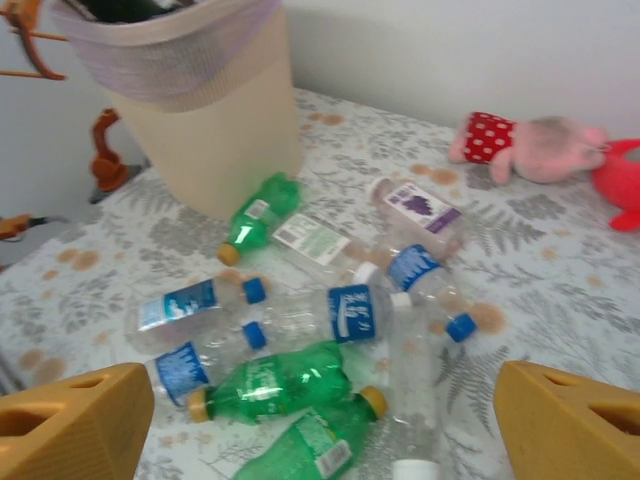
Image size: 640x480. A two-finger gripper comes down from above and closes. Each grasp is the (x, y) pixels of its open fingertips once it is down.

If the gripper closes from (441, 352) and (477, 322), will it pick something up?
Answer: Yes

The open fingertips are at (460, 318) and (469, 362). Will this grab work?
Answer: No

